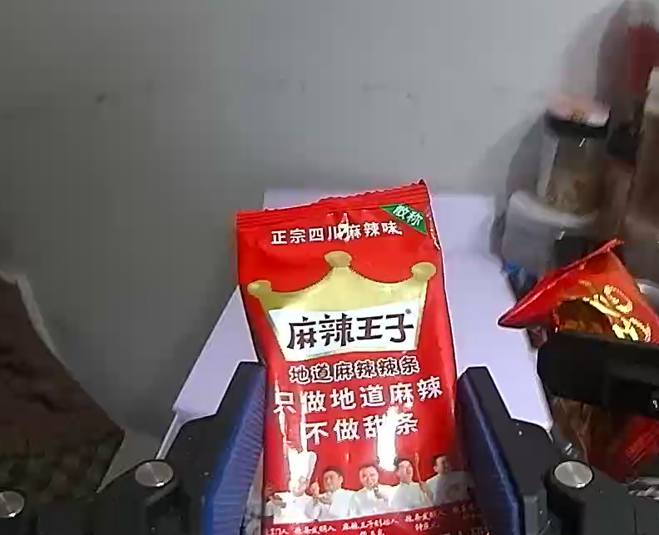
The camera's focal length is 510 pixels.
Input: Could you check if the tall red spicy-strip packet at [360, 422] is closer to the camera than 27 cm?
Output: yes
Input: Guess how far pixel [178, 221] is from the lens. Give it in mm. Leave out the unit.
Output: 571
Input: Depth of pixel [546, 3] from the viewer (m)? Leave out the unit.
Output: 0.364
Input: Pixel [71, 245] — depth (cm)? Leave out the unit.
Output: 63.8
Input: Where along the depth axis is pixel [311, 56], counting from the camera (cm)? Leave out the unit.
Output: 44.1
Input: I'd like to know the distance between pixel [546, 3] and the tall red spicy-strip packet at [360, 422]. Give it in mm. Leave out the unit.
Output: 401
